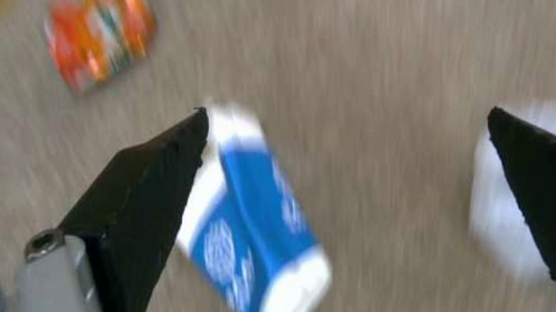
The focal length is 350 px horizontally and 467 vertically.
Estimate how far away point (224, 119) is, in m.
0.252
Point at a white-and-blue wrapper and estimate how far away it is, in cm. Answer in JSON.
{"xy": [247, 235], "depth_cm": 22.2}
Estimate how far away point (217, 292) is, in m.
0.220
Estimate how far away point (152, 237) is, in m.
0.085
